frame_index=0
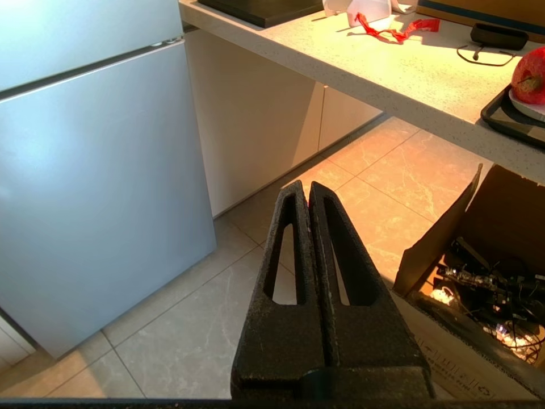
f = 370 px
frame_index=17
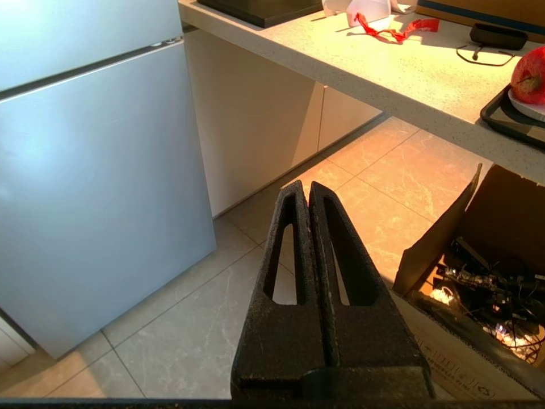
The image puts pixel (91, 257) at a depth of 942mm.
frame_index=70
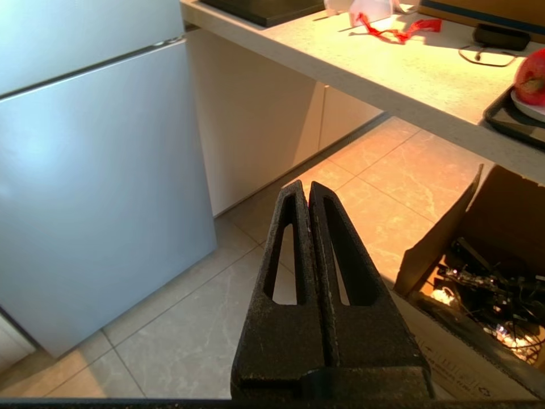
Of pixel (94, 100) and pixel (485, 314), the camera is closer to pixel (94, 100).
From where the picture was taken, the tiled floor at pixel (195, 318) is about 1150mm away.
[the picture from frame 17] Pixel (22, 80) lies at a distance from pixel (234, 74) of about 558mm.
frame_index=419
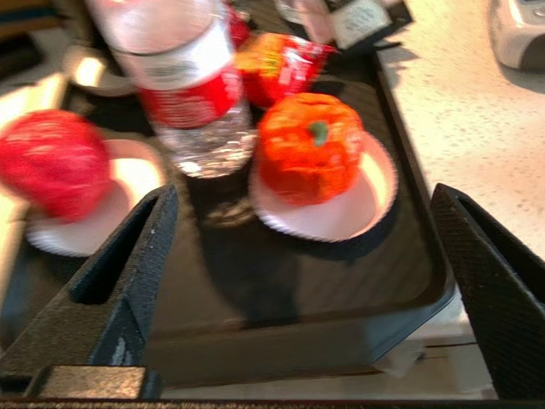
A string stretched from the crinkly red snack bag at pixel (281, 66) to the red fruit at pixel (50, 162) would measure 203mm.
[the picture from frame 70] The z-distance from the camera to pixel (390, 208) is 1454mm.
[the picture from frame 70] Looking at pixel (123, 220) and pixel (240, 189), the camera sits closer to pixel (123, 220).
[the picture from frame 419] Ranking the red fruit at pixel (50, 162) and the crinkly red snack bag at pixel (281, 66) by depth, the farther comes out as the crinkly red snack bag.
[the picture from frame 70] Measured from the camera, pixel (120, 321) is 1147mm away.
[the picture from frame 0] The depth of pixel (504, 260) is 1124mm.
